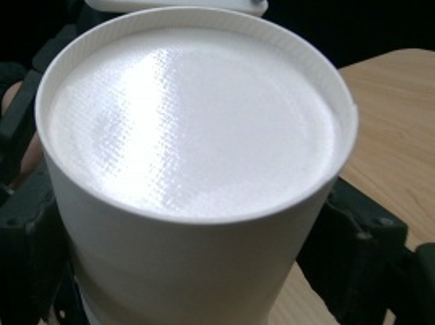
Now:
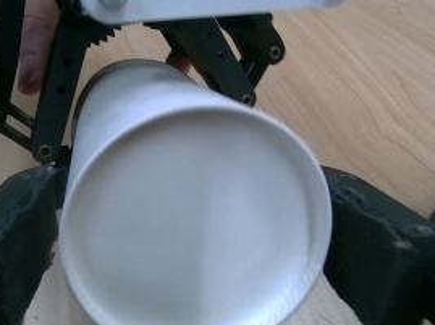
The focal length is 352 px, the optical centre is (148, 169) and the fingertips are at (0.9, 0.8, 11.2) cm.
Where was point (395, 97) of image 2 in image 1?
[411, 213]
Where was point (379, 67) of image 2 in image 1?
[390, 186]
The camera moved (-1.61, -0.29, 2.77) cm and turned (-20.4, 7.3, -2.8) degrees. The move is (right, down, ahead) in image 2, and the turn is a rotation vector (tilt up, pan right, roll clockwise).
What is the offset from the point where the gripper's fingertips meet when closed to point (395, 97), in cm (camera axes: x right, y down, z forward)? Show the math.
In image 1: (411, 213)
Lens distortion: small
With the camera's turn undone = (411, 213) rotated by (20.4, -7.3, 2.8) degrees = (350, 99)
Disparity in x = 350 - 395 = -45 px
Pixels from centre = 350 - 148 = 202 px
Depth = (focal length × move right - pixels from centre × move ahead) / disparity = (352 × (-1.61) - 202 × 2.77) / (-45) = (-566.72 - 559.54) / (-45) = -1126.26 / (-45) = 25.0 cm
Right of the camera ≈ 17.7 cm
Down from the camera ≈ -5.1 cm
From the fingertips = (right, down, depth) - fingertips = (17.7, -5.1, 25.0) - (0.9, 0.8, 11.2) = (16.8, -5.9, 13.8) cm
Is that point where the fingertips would close? no
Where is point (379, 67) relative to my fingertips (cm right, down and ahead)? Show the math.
In image 1: (390, 186)
Lens distortion: small
With the camera's turn undone = (390, 186) rotated by (20.4, -7.3, 2.8) degrees = (339, 71)
Disparity in x = 339 - 379 = -40 px
Pixels from centre = 339 - 148 = 191 px
Depth = (focal length × move right - pixels from centre × move ahead) / disparity = (352 × (-1.61) - 191 × 2.77) / (-40) = (-566.72 - 529.07) / (-40) = -1095.79 / (-40) = 27.4 cm
Right of the camera ≈ 18.1 cm
Down from the camera ≈ -8.1 cm
From the fingertips = (right, down, depth) - fingertips = (18.1, -8.1, 27.4) - (0.9, 0.8, 11.2) = (17.2, -8.9, 16.2) cm
Is that point where the fingertips would close? no
